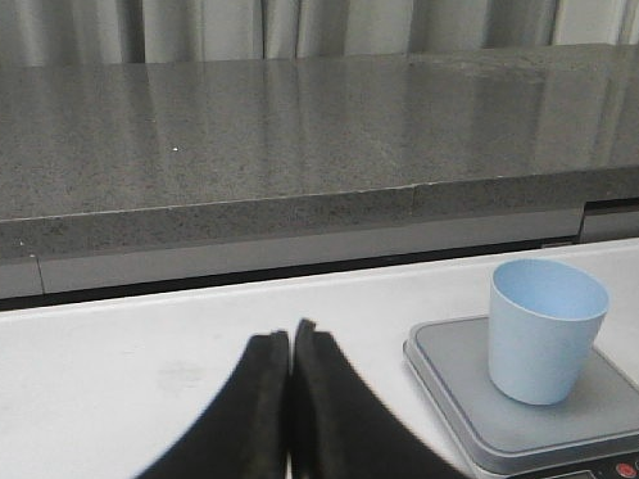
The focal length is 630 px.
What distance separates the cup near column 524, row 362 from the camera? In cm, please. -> roughly 42.7 cm
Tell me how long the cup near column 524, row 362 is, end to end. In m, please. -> roughly 0.100 m
